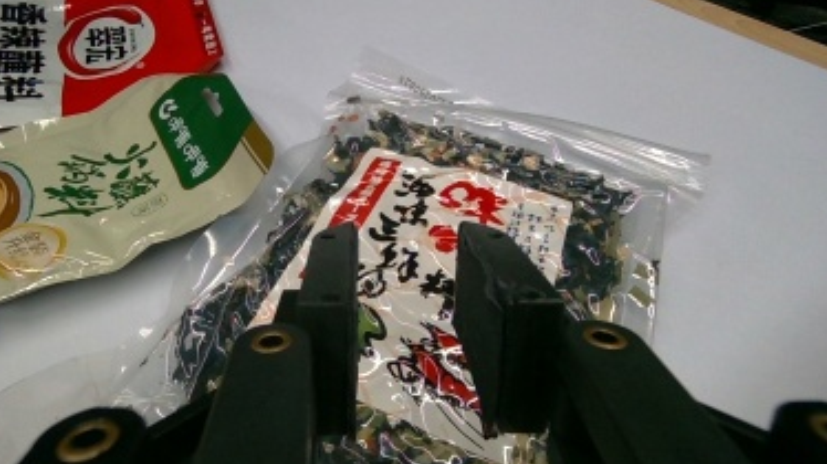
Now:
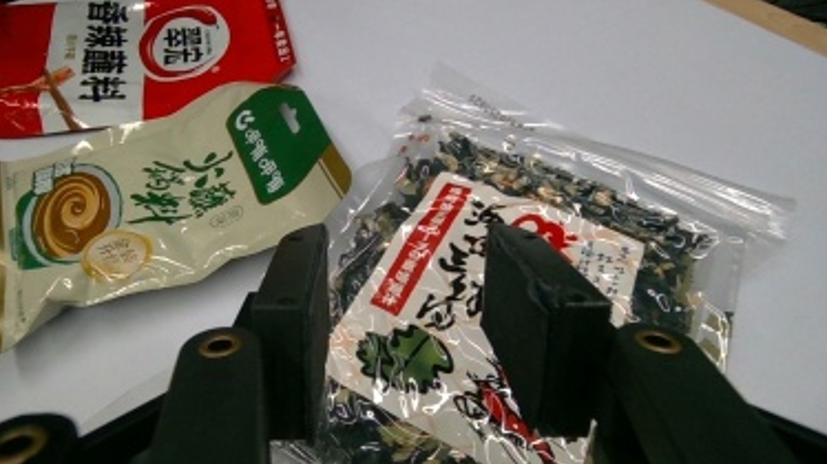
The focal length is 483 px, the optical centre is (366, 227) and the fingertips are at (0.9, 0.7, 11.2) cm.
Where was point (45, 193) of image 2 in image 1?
out of view
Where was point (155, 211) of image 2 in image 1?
[72, 203]
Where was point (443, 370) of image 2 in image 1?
[375, 337]
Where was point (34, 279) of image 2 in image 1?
out of view
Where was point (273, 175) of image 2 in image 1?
[197, 160]
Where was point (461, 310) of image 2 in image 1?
[392, 277]
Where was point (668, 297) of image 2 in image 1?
[598, 250]
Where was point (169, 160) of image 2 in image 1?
[87, 153]
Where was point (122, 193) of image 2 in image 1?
[34, 187]
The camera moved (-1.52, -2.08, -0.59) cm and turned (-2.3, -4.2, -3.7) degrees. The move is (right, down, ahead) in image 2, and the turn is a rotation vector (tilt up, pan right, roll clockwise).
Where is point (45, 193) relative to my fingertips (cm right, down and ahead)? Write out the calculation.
Same point in image 1: out of view, so can't triangulate
Depth ~ 24.2 cm
Right of the camera ~ -16.3 cm
Down from the camera ~ -1.7 cm
Offset = (right, down, depth) - fingertips = (-16.3, -1.7, 24.2) - (0.9, 0.7, 11.2) = (-17.2, -2.4, 13.0) cm
Would closing now pinch that exact spot? no
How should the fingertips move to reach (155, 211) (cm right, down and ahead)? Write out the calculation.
Same point in image 1: (72, 203)
Lens distortion: small
Corrected for the turn = (72, 203) rotated by (2.3, 4.2, 3.7) degrees = (120, 168)
Shift in y = 168 - 211 = -43 px
Pixels from centre = 168 - 227 = -59 px
Depth = (focal length * move down - pixels from centre * move ahead) / shift = (483 * (-2.08) - (-59) * (-0.59)) / (-43) = (-1004.64 - 34.81) / (-43) = -1039.45 / (-43) = 24.2 cm
Right of the camera = (x - centre x) * depth / focal length = (155 - 366) * 24.2 / 483 = -10.6 cm
Down from the camera = (y - centre y) * depth / focal length = (211 - 227) * 24.2 / 483 = -0.8 cm
Offset = (right, down, depth) - fingertips = (-10.6, -0.8, 24.2) - (0.9, 0.7, 11.2) = (-11.5, -1.5, 13.0) cm
Would closing now pinch that exact spot? no
